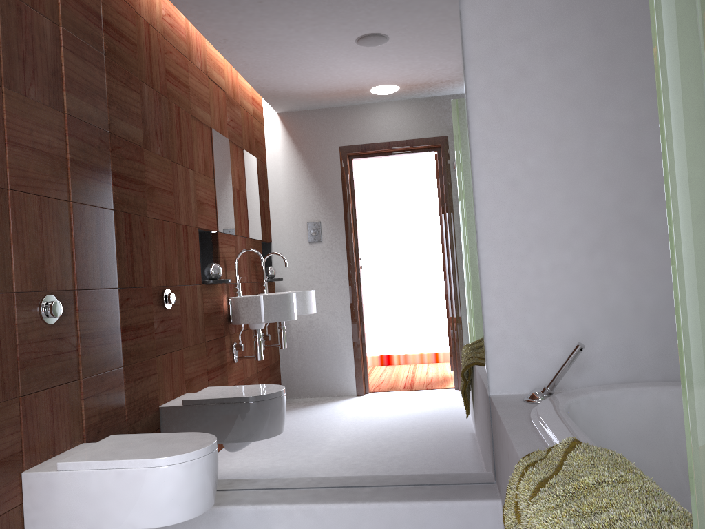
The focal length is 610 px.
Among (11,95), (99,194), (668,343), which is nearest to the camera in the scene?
(11,95)

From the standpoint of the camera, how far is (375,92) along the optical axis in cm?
235

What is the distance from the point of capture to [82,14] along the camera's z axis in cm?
235

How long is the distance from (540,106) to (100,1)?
1.81 m

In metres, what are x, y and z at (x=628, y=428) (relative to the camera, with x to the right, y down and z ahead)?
(0.93, 0.55, 2.05)

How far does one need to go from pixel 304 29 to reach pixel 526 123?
0.93 metres

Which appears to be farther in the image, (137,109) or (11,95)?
(137,109)

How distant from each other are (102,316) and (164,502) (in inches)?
33.1

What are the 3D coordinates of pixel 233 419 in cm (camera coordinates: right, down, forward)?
(-47, 61, 240)

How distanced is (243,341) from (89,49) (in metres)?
1.29

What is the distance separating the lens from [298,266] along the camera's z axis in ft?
7.80

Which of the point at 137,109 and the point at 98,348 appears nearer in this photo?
the point at 98,348

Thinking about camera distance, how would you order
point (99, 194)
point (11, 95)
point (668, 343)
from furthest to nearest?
point (99, 194), point (668, 343), point (11, 95)

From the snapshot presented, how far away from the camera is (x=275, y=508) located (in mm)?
2211

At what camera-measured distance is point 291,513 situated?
2203 millimetres

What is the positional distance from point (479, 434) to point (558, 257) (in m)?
0.72

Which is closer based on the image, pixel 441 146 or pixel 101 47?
pixel 441 146

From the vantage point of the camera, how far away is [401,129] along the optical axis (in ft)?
7.66

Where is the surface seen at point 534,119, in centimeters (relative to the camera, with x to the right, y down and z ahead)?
(68, -54, 229)

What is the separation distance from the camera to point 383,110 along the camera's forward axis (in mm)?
2346

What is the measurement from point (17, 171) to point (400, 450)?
5.37 feet

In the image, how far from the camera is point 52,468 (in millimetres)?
1864

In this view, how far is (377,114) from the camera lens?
2.35m
